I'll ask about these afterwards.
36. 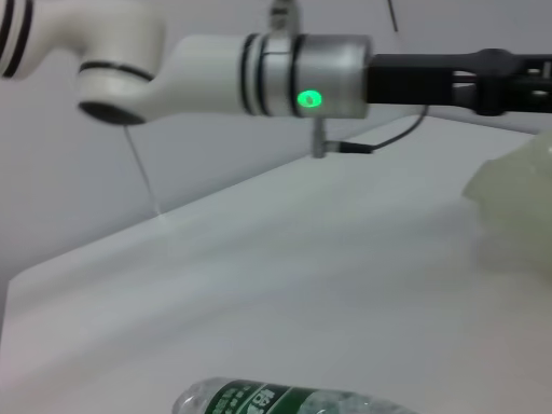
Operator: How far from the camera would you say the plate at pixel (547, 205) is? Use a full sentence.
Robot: The plate at pixel (547, 205) has a depth from the camera of 52.6 centimetres.
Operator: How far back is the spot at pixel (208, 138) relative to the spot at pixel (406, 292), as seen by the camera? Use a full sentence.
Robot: The spot at pixel (208, 138) is farther from the camera than the spot at pixel (406, 292) by 36.4 centimetres.
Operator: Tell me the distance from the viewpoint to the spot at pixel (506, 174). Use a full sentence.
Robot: The distance between the lens and the spot at pixel (506, 174) is 53.1 centimetres.
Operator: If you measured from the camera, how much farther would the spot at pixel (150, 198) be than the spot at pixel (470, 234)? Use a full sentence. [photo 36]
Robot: The depth gap between the spot at pixel (470, 234) and the farther spot at pixel (150, 198) is 30.8 centimetres.
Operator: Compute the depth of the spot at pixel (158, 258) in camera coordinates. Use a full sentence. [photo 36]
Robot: From the lens, the spot at pixel (158, 258) is about 72.9 centimetres away.
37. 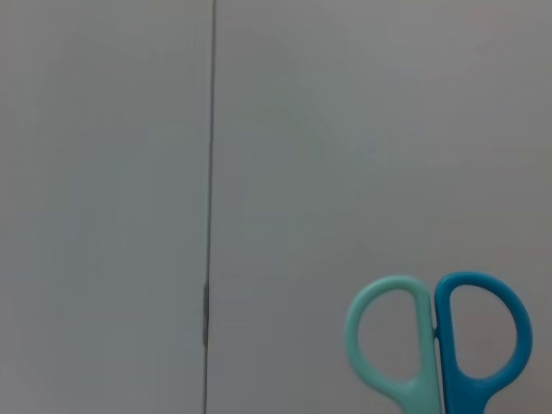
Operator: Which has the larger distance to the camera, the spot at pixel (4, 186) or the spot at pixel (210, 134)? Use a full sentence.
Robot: Between the spot at pixel (4, 186) and the spot at pixel (210, 134), the object deeper in the scene is the spot at pixel (4, 186).
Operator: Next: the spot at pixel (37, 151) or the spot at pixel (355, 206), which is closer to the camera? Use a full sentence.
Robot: Of the spot at pixel (355, 206) and the spot at pixel (37, 151), the one nearer the lens is the spot at pixel (355, 206).
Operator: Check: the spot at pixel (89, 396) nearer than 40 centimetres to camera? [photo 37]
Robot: No
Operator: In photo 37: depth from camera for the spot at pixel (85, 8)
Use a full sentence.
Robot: From the lens, the spot at pixel (85, 8) is about 62.2 centimetres away.
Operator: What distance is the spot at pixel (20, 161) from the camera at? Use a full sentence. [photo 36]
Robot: The scene depth at the spot at pixel (20, 161) is 79.4 centimetres.
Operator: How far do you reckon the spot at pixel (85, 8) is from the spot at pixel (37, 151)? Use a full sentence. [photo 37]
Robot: Measured in 3D, the distance from the spot at pixel (85, 8) to the spot at pixel (37, 151) is 15.1 centimetres.
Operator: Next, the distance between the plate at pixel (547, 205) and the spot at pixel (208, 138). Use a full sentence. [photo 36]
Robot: The actual distance between the plate at pixel (547, 205) and the spot at pixel (208, 138) is close to 46.3 centimetres.
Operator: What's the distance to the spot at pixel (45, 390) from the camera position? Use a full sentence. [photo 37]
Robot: The spot at pixel (45, 390) lies at roughly 65.9 centimetres from the camera.
